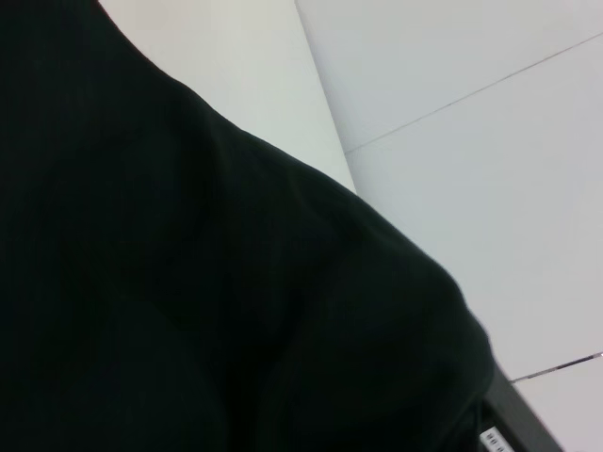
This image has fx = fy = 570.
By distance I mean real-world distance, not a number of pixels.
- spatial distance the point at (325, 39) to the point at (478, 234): 39.5 cm.
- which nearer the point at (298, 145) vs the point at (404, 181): The point at (298, 145).
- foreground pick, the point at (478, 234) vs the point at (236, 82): The point at (236, 82).
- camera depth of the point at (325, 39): 90.6 cm.
